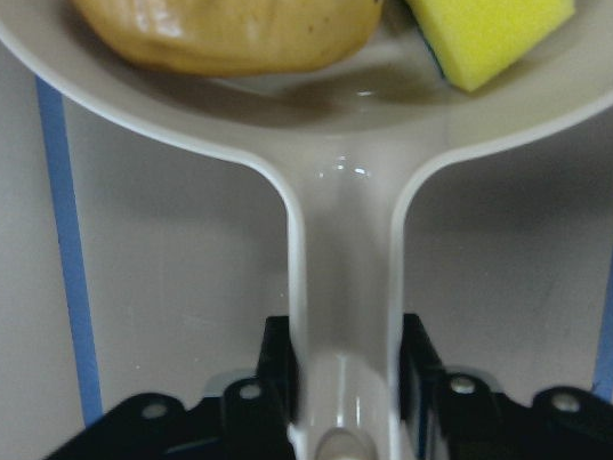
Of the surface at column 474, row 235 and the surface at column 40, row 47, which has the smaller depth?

surface at column 40, row 47

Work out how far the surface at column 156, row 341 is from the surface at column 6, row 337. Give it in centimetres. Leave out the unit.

6.8

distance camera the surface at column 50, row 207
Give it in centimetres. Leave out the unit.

22.0

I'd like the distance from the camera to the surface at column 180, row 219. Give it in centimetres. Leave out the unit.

22.1

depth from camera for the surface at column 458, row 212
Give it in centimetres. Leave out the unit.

21.9

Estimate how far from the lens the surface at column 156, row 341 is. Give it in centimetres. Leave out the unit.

23.9

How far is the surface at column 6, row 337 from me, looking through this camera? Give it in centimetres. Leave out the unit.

23.9

